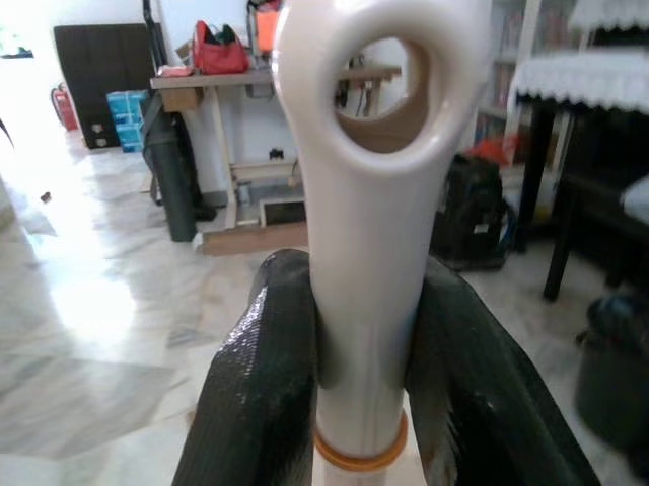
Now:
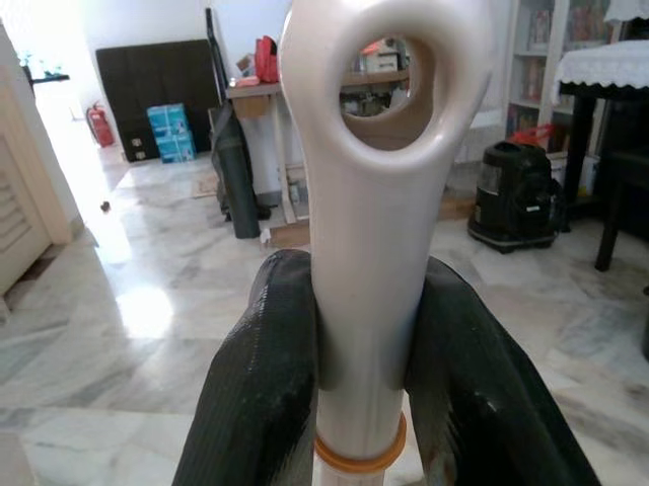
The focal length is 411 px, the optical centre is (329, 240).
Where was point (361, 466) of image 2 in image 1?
on the gripper
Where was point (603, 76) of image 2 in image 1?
[558, 88]
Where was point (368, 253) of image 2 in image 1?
moved
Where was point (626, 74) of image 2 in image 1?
[581, 88]
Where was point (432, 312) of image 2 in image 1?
on the gripper
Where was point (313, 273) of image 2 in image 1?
on the gripper
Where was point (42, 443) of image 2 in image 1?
out of view
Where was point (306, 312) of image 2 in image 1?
on the gripper
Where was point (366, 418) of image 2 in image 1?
on the gripper
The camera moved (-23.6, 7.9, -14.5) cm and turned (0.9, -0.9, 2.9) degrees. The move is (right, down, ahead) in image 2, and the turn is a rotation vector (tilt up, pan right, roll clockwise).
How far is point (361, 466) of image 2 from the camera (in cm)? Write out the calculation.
Same point in image 1: it moves with the camera, so can't triangulate
Depth by eye ≈ 9.8 cm
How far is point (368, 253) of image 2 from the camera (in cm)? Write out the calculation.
Same point in image 1: it moved, so can't triangulate
Depth by eye ≈ 6.4 cm
